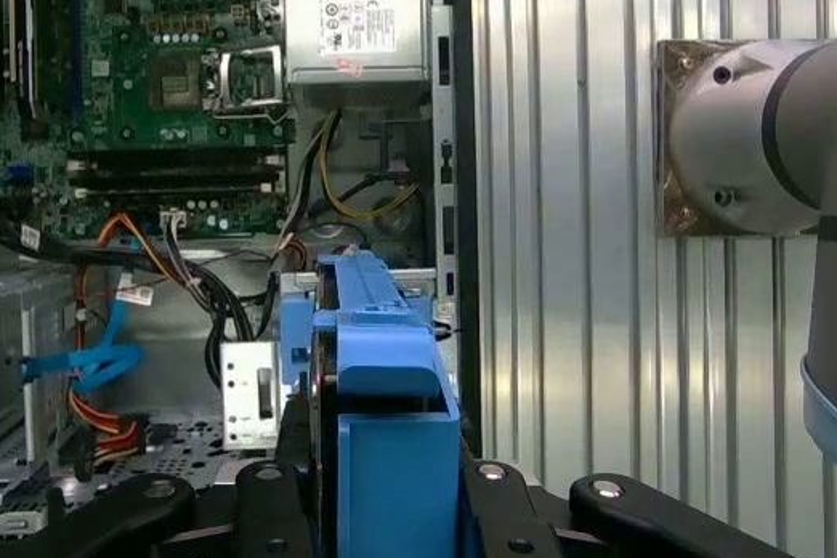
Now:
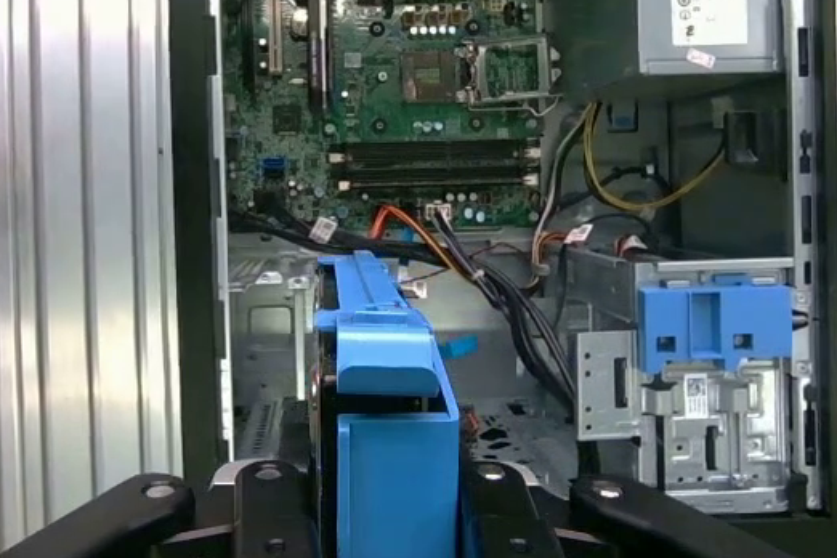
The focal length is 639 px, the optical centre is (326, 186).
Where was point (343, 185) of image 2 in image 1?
[79, 192]
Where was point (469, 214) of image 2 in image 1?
[211, 221]
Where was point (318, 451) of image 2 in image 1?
on the gripper
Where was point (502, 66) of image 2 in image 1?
[249, 73]
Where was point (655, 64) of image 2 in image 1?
[302, 74]
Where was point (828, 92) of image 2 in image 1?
[464, 101]
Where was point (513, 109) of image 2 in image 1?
[258, 117]
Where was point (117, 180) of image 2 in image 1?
out of view
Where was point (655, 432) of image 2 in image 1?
hidden
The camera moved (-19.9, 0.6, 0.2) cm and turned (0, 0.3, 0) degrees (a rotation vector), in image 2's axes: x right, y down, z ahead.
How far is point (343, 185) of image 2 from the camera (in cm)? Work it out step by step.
In image 1: (79, 192)
Lens distortion: small
Without the rotation = (79, 192) rotated by (0, -0.3, 0) degrees = (75, 192)
Shift in x = 75 - 343 = -268 px
Pixels from centre = 75 - 326 = -251 px
Depth = (focal length * move right - pixels from centre * move ahead) / shift = (639 * (-19.9) - (-251) * 0.2) / (-268) = (-12716.1 - (-50.2)) / (-268) = -12665.9 / (-268) = 47.3 cm
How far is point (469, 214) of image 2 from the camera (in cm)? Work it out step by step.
In image 1: (211, 221)
Lens distortion: small
Without the rotation = (211, 221) rotated by (0, -0.3, 0) degrees = (208, 221)
Shift in x = 208 - 469 = -261 px
Pixels from centre = 208 - 326 = -118 px
Depth = (focal length * move right - pixels from centre * move ahead) / shift = (639 * (-19.9) - (-118) * 0.2) / (-261) = (-12716.1 - (-23.6)) / (-261) = -12692.5 / (-261) = 48.6 cm
